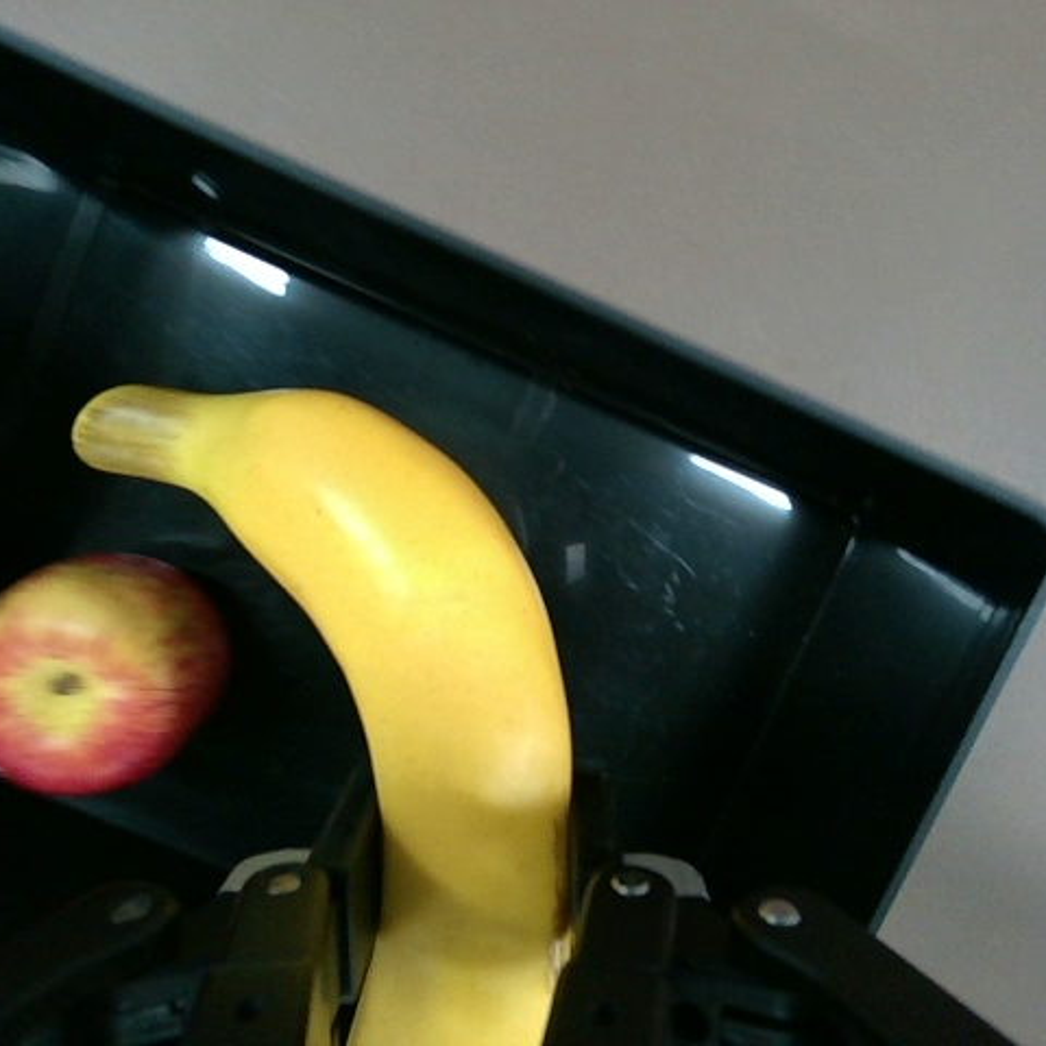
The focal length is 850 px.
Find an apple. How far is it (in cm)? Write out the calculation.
Location: (90, 670)
Opposite edges: (6, 588), (172, 754)
Apparent span = sqrt((172 - 6)**2 + (754 - 588)**2) = 235 px
Real span ~ 6.9 cm
Depth = focal length * real span / apparent span = 850 * 6.9 / 235 = 25.0 cm
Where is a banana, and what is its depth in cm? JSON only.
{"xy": [360, 517], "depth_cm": 13.7}
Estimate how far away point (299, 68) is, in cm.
29.2
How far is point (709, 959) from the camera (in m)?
0.110
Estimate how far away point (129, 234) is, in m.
0.295
